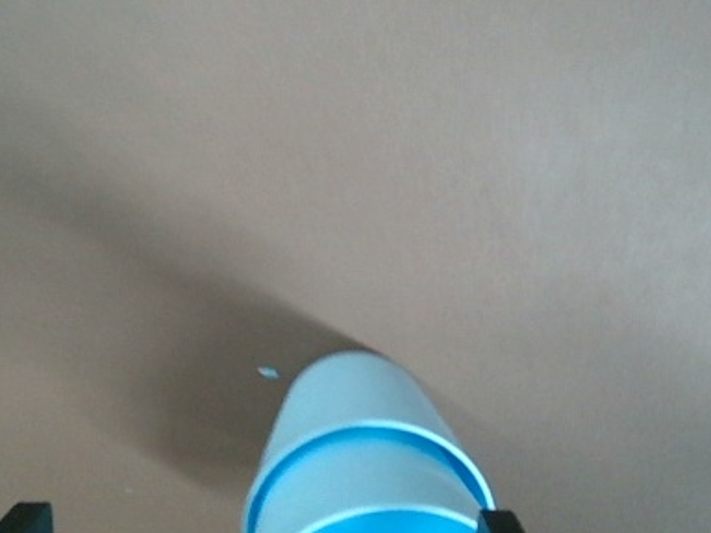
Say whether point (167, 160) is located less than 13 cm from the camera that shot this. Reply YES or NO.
NO
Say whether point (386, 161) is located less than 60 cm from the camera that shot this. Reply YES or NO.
YES
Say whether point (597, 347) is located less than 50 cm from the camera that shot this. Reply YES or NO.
YES
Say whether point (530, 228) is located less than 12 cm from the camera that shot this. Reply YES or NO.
NO
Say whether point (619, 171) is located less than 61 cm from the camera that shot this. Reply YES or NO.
YES
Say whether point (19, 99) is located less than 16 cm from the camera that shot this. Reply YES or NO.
NO
